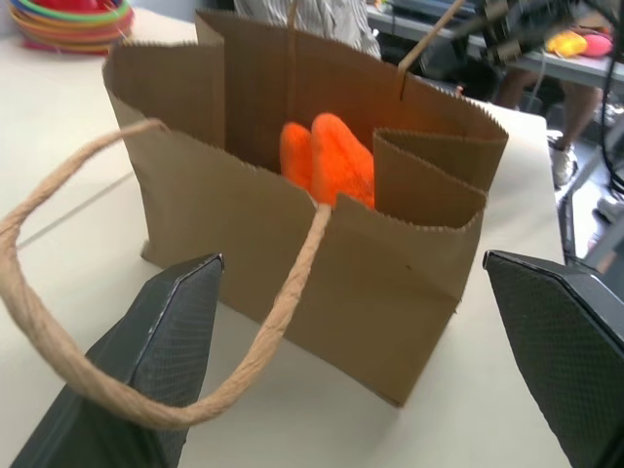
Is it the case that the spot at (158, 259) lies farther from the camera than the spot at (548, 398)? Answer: yes
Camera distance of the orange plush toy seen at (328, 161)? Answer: 22.5 centimeters
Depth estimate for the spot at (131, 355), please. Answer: 5.6 centimeters
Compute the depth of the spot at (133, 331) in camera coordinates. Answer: 6.1 centimeters
